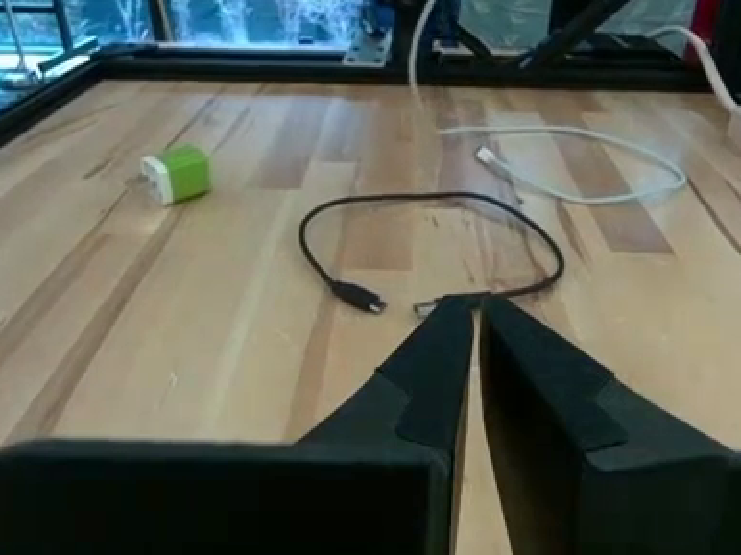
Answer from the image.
Operator: Could you tell me the width of the green charger block at (175, 171) in cm? Roughly is fine.
Robot: Approximately 4cm.
Operator: Give me the depth of the green charger block at (175, 171). Give it in cm. Roughly is fine.
Robot: Its depth is about 46cm.
